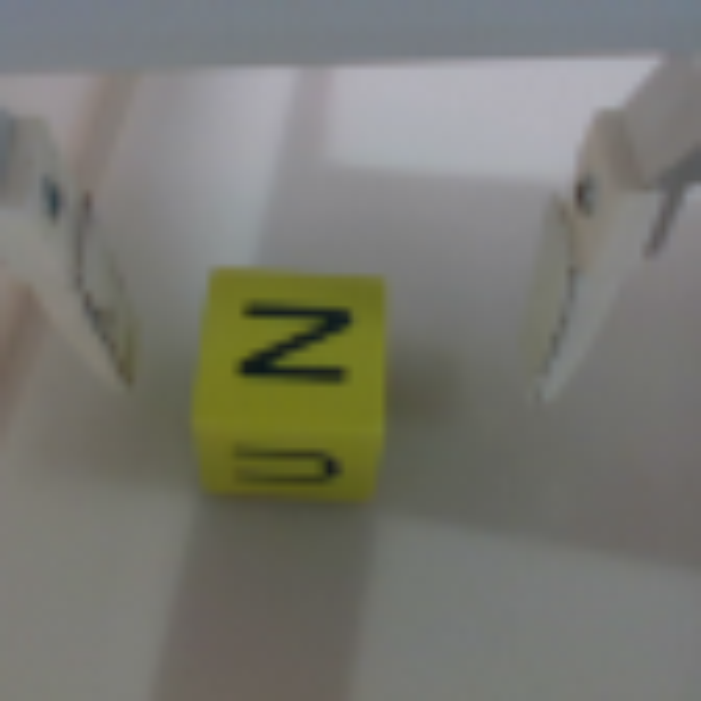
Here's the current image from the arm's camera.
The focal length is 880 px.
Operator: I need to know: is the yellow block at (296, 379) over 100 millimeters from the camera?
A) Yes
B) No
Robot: A) Yes
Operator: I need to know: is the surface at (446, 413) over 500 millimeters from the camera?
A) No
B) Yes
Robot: A) No
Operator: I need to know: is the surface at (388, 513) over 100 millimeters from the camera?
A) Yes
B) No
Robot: A) Yes
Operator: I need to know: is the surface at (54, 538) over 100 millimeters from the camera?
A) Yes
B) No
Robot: A) Yes
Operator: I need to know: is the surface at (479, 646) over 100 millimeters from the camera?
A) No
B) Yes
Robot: B) Yes
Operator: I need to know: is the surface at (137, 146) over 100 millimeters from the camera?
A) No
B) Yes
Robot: B) Yes
